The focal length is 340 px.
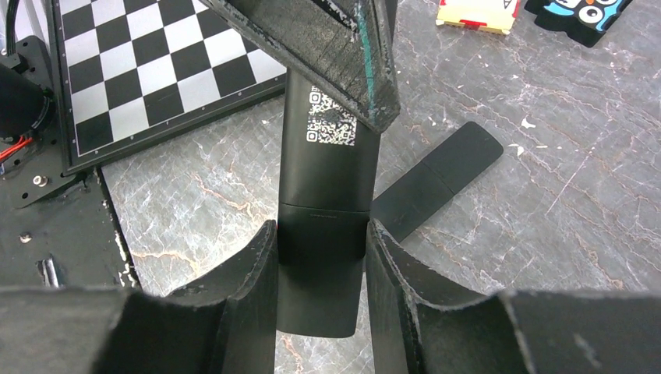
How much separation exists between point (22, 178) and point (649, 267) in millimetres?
529

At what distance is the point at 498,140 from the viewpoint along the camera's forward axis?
0.913ft

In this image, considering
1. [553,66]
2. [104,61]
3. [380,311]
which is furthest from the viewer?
[104,61]

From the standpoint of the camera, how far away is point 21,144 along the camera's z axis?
1.052 feet

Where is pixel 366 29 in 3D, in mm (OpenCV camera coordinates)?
(13, -54, 115)

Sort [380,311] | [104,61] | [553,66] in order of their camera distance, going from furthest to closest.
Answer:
[104,61] > [553,66] > [380,311]

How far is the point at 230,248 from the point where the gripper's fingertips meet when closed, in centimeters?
15.9

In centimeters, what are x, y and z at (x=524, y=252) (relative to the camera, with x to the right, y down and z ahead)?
(14.6, 4.8, 25.1)

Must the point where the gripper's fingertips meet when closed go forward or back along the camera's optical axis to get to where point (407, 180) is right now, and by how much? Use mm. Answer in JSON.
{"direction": "forward", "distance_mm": 119}

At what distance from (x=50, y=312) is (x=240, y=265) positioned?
2.41 inches

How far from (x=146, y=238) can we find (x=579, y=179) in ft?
1.186

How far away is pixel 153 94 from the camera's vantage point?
0.313 m

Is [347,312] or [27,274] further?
[27,274]

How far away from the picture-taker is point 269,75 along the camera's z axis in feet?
0.991

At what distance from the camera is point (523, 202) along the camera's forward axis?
0.261 meters

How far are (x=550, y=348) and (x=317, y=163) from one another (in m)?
0.108

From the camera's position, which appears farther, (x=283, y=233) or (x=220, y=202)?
(x=220, y=202)

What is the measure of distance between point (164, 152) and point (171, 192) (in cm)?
4.2

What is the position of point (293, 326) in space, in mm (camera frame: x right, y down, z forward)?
(-15, 61, 147)

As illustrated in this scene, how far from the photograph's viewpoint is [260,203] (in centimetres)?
29.0

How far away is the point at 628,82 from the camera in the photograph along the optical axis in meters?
0.277

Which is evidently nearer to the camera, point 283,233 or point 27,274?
point 283,233

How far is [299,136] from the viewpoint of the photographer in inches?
5.20

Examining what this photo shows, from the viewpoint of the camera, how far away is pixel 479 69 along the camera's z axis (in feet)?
0.980

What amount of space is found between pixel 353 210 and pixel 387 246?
0.032 meters

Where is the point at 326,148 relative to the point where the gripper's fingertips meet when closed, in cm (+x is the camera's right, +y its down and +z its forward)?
(0.1, -3.2, -1.7)

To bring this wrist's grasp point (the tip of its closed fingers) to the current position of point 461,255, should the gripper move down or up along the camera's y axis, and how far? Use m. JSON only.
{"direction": "down", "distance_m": 0.034}
